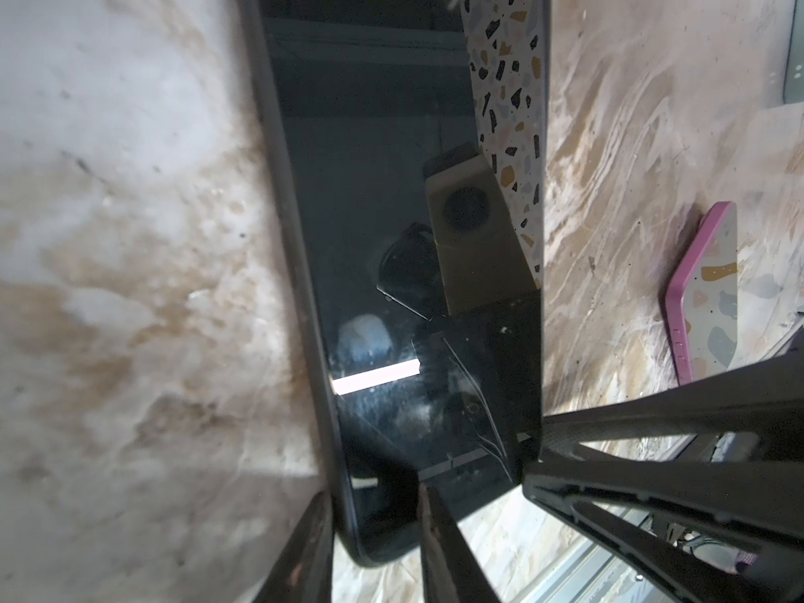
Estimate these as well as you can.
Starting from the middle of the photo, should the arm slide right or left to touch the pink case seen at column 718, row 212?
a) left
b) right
b) right
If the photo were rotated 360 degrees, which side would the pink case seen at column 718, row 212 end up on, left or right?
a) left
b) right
b) right
